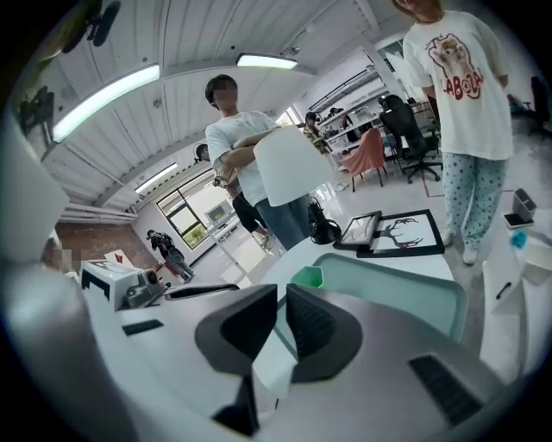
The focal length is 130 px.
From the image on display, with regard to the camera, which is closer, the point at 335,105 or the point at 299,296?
the point at 299,296

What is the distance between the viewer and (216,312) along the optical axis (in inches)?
2.25

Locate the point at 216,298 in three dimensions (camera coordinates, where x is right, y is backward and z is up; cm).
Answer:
(-3.8, -6.9, -4.7)

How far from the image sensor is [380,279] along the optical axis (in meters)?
0.214

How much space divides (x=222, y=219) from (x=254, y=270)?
1.013 metres

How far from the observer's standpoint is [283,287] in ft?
1.152

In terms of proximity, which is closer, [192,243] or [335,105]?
[335,105]

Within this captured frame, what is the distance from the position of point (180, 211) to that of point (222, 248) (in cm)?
289.9

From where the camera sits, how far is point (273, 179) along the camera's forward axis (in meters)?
0.325

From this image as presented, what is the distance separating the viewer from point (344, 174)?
296.1 cm

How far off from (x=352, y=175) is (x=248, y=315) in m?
2.371

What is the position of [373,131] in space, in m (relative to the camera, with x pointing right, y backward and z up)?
(1.294, -1.367, 1.235)

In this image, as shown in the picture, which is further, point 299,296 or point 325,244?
point 325,244

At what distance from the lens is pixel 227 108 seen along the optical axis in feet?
2.022

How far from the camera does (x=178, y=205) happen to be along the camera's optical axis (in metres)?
3.697

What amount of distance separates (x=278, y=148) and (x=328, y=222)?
0.276m

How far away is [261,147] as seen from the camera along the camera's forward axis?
0.304m

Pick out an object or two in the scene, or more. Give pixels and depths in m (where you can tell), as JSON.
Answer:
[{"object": "cup", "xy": [308, 277], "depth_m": 0.238}, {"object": "tray", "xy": [405, 289]}]
